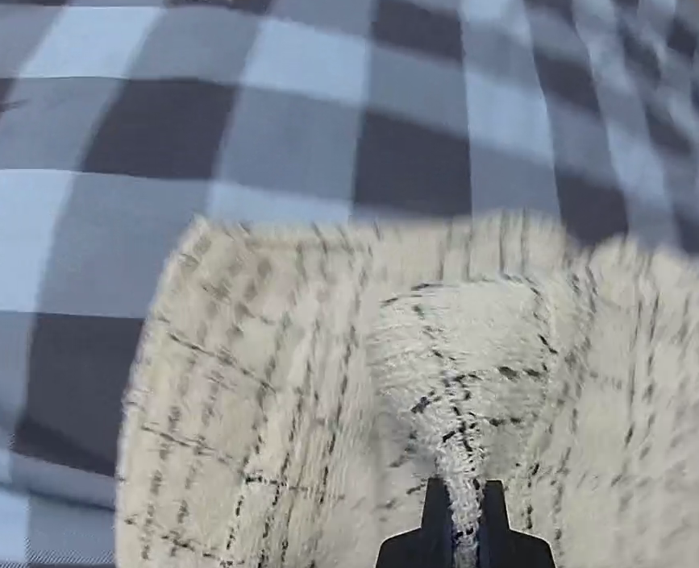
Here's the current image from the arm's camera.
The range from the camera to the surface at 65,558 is 148mm.
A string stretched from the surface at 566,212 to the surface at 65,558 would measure 333mm.
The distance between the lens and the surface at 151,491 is 138mm.
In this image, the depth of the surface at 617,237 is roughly 311mm.
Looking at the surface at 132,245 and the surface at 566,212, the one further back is the surface at 566,212.
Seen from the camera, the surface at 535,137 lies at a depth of 324mm.
